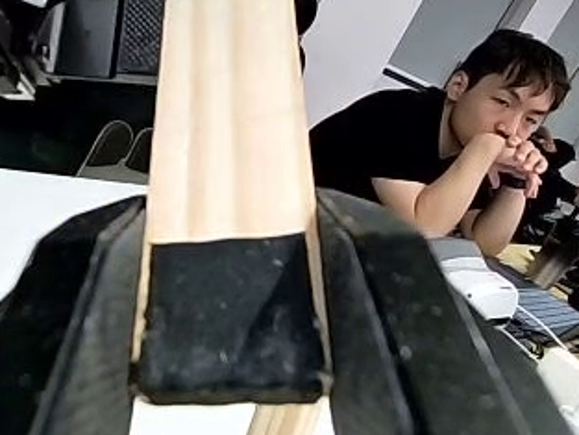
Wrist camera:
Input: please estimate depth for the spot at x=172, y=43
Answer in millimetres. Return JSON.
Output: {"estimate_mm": 116}
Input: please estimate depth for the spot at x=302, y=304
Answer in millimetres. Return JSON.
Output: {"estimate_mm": 89}
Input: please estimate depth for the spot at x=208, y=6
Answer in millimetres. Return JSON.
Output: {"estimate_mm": 120}
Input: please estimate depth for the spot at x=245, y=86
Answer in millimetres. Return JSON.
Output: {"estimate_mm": 113}
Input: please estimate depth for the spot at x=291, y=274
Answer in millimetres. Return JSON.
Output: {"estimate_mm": 91}
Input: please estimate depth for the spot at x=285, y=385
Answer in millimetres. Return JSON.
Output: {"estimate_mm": 83}
